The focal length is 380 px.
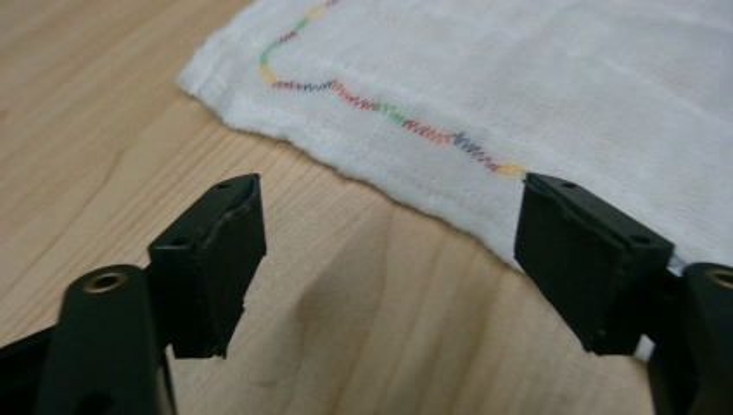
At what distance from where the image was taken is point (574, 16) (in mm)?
170

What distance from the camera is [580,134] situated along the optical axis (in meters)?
0.142

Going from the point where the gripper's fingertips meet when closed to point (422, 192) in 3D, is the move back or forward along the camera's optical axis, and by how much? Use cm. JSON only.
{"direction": "forward", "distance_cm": 2.7}

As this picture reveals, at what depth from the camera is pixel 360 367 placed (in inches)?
4.33

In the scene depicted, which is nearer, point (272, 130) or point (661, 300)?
point (661, 300)

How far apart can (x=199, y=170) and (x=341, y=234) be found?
0.062 meters

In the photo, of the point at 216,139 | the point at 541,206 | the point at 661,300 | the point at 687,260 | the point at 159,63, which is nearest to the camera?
the point at 661,300

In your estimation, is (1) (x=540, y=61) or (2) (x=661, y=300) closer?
(2) (x=661, y=300)

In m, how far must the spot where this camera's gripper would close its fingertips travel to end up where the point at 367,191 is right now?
0.029

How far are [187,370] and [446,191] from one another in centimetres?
10.2

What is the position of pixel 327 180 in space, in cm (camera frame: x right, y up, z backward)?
(-1.5, 1.0, -13.9)

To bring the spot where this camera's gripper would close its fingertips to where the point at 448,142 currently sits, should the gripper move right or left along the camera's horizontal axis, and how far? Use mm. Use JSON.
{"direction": "right", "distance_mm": 27}

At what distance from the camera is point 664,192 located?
5.09 inches

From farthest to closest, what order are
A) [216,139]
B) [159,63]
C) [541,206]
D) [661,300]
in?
1. [159,63]
2. [216,139]
3. [541,206]
4. [661,300]

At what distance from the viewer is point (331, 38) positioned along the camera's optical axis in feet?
0.569

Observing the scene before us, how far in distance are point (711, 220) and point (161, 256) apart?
162mm

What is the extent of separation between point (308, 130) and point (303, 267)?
0.183 feet

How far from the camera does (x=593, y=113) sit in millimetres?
146

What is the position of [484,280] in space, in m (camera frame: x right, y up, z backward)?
(0.038, -0.023, -0.119)

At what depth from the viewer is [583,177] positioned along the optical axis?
134 millimetres

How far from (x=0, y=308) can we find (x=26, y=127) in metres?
0.080

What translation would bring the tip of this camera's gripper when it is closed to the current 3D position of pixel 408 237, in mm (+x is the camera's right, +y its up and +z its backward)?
(10, -15, -20)

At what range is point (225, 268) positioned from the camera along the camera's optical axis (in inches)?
3.03

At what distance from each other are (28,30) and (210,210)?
0.197m

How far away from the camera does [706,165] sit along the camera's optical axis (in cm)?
13.3

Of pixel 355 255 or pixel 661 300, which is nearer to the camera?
pixel 661 300

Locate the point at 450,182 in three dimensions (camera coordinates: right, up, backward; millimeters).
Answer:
(30, 9, -136)
